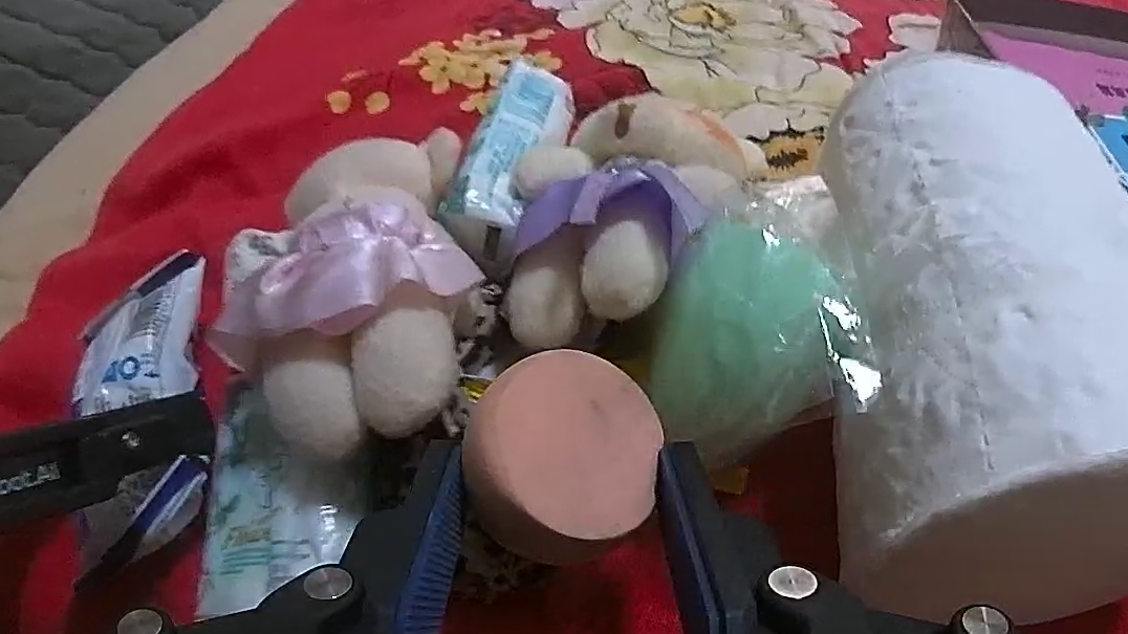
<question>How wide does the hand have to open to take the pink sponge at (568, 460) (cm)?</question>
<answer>A grasp on the pink sponge at (568, 460) requires a jaw opening of about 3.6 cm.</answer>
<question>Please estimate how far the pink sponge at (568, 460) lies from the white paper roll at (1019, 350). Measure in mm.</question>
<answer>The straight-line distance between the pink sponge at (568, 460) and the white paper roll at (1019, 350) is 79 mm.</answer>
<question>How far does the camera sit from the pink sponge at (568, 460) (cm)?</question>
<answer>The range from the camera to the pink sponge at (568, 460) is 11.1 cm.</answer>
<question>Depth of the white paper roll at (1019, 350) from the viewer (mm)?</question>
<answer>In camera coordinates, the white paper roll at (1019, 350) has a depth of 84 mm.</answer>
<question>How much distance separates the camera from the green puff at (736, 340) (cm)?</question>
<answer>Along the camera's viewing axis, the green puff at (736, 340) is 12.8 cm out.</answer>
